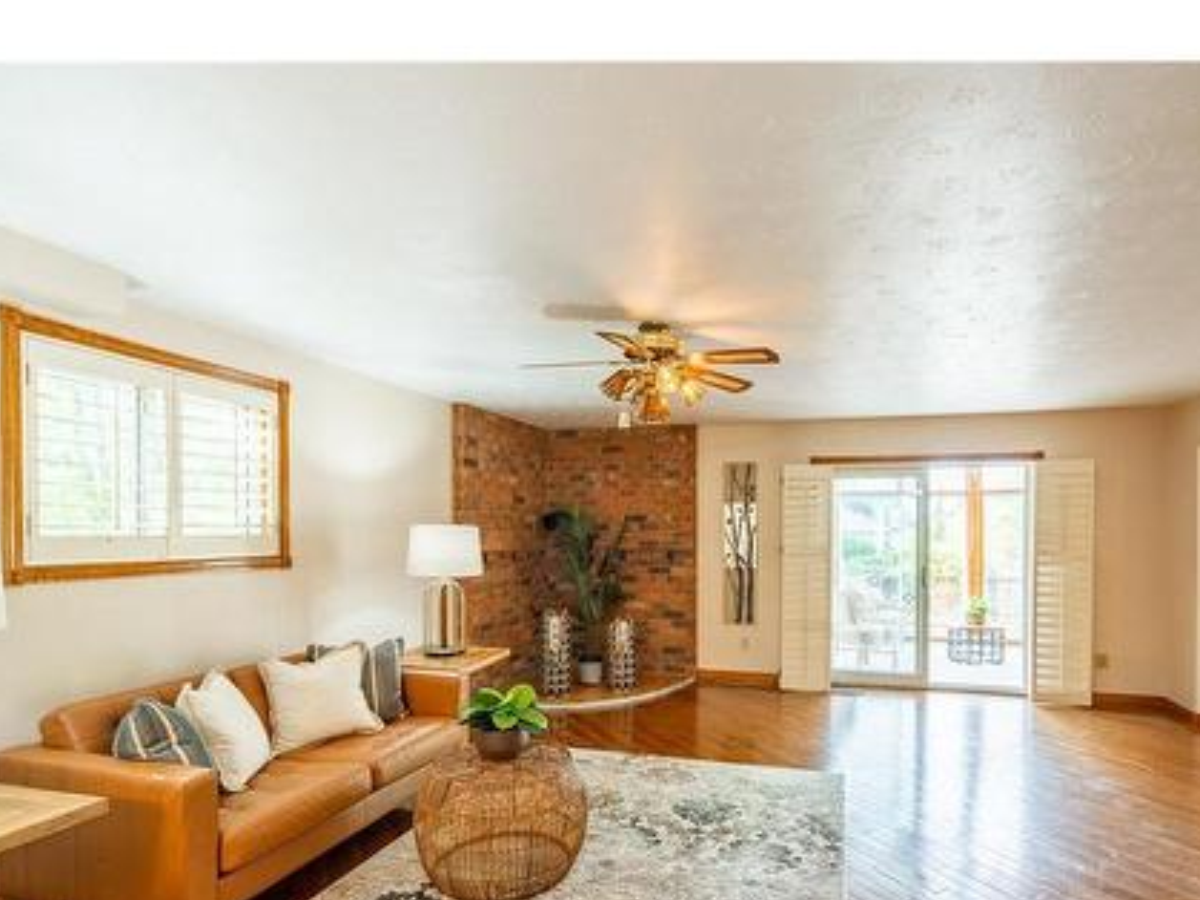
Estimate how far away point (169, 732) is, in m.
2.36
